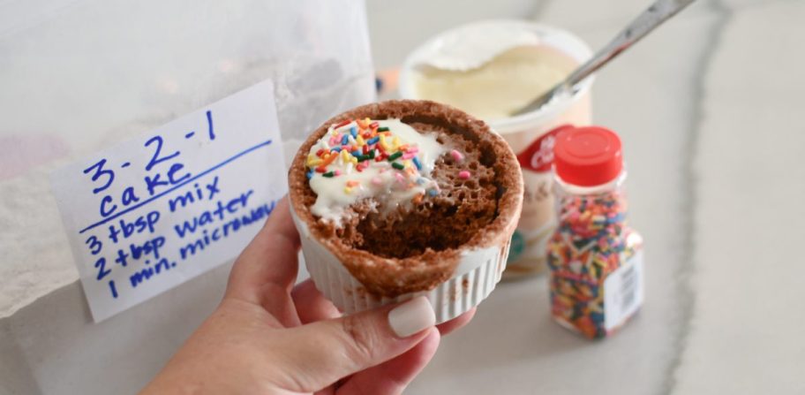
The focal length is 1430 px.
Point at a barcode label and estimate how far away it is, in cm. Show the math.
Position in the image: (623, 292)
Endpoints: (609, 330), (639, 251)
Apparent span = √((639 − 609)² + (330 − 251)²) = 85 px
Actual span ≈ 3.9 cm
Depth = focal length × actual span / apparent span = 1430 × 3.9 / 85 = 65.6 cm
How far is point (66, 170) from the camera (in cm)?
57.1
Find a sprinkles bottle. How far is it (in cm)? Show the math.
Position in the image: (593, 236)
Endpoints: (588, 126), (598, 337)
Apparent span = √((598 − 588)² + (337 − 126)²) = 211 px
Actual span ≈ 9.5 cm
Depth = focal length × actual span / apparent span = 1430 × 9.5 / 211 = 64.4 cm
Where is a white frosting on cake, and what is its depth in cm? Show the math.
Position in the image: (371, 170)
Endpoints: (311, 181), (447, 149)
Apparent span = √((447 − 311)² + (181 − 149)²) = 140 px
Actual span ≈ 5.4 cm
Depth = focal length × actual span / apparent span = 1430 × 5.4 / 140 = 55.2 cm
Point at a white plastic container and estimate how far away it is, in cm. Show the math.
Position in the image: (519, 126)
Endpoints: (494, 20), (544, 271)
Apparent span = √((544 − 494)² + (271 − 20)²) = 256 px
Actual span ≈ 12.2 cm
Depth = focal length × actual span / apparent span = 1430 × 12.2 / 256 = 68.1 cm
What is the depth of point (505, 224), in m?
0.540
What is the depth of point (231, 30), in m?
0.593
